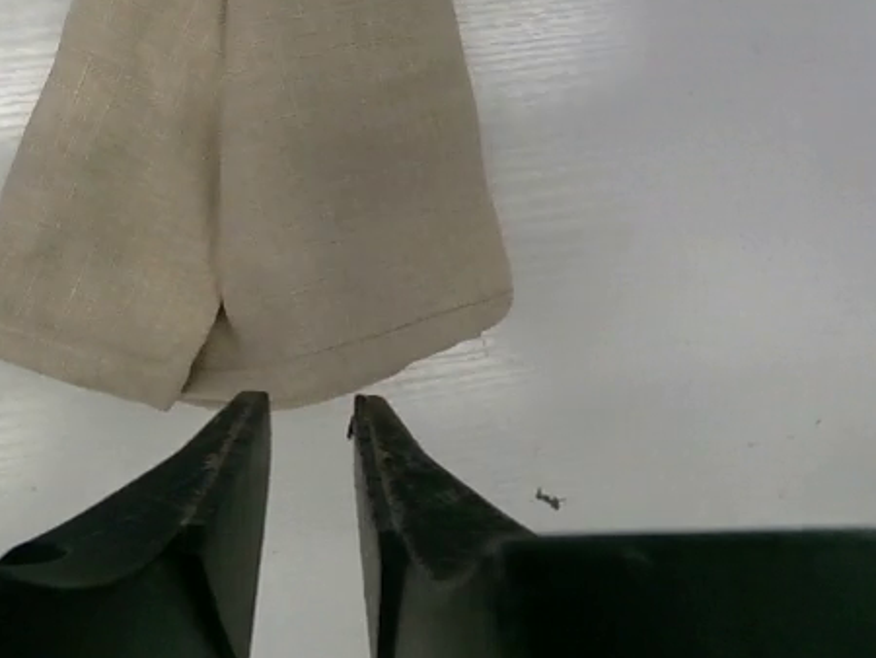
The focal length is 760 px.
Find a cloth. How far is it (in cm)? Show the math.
Position in the image: (246, 203)
Opposite edges: (28, 128), (477, 128)
Apparent span = 477 - 28 = 449 px
Actual span: about 13.4 cm
Distance from the camera = focal length * actual span / apparent span = 760 * 13.4 / 449 = 22.7 cm
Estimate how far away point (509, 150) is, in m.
0.247
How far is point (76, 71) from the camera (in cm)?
21.6
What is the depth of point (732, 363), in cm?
28.0
